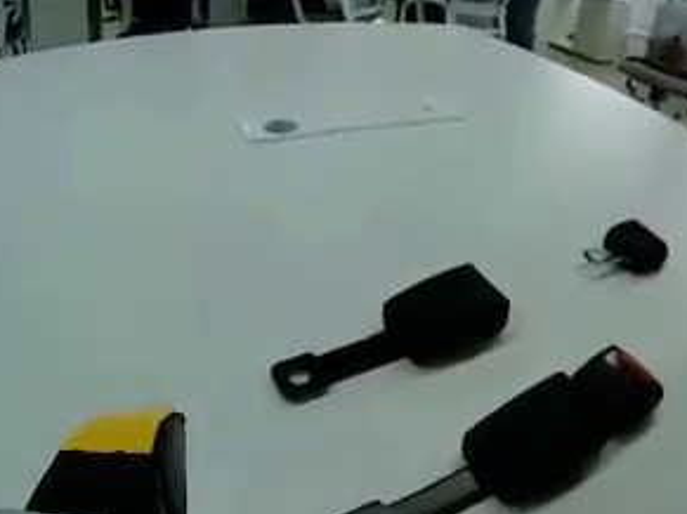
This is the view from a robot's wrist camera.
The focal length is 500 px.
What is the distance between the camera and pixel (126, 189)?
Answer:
Its depth is about 441 mm.
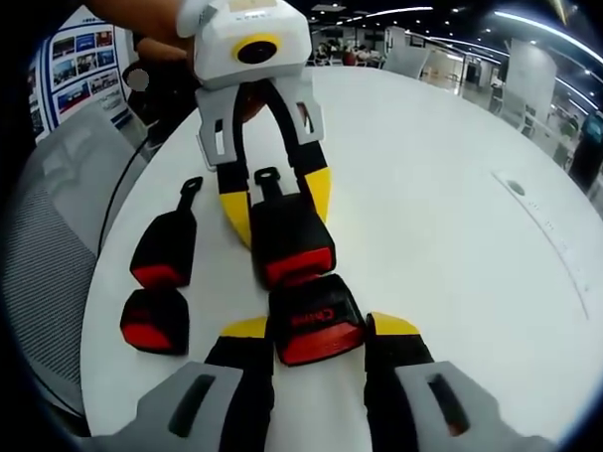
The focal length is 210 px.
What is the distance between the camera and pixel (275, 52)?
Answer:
Its depth is about 97 mm.
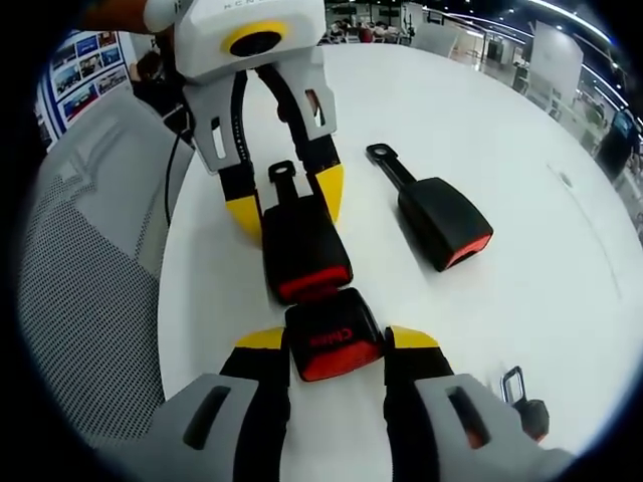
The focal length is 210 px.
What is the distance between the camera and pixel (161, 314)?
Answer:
Its depth is about 136 mm.
